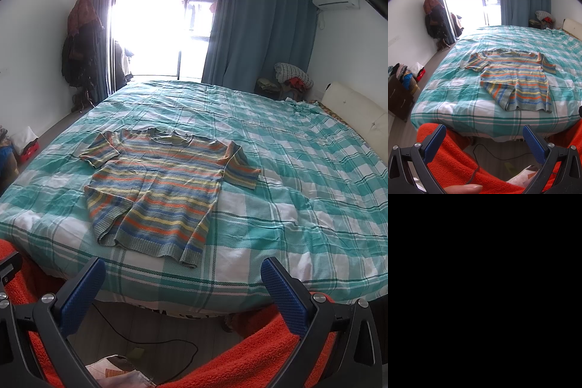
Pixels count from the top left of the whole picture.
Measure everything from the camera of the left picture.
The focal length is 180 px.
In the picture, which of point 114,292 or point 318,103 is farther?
point 318,103

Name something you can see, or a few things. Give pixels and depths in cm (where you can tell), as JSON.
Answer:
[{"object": "sweater", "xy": [161, 191], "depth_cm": 44.9}, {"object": "black cable", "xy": [153, 343]}]

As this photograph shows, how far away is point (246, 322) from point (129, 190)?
432mm

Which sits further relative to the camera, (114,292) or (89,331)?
(89,331)

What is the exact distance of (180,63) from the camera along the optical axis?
2519mm

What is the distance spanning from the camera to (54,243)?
299 millimetres

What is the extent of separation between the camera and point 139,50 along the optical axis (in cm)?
255.5

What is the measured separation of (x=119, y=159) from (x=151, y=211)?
0.247 metres

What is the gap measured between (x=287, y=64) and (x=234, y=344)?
2.764 meters

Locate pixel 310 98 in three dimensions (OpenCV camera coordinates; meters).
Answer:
(1.545, -1.271, 1.837)

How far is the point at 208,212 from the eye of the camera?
1.288 ft

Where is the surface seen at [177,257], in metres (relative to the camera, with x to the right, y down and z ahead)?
(-0.030, 0.115, 0.321)

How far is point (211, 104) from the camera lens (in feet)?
3.597

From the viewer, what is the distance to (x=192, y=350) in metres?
0.537

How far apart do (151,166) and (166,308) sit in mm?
386

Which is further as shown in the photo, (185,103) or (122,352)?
(185,103)

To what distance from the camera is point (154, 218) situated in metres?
0.381

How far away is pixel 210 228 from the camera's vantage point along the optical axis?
1.290 ft
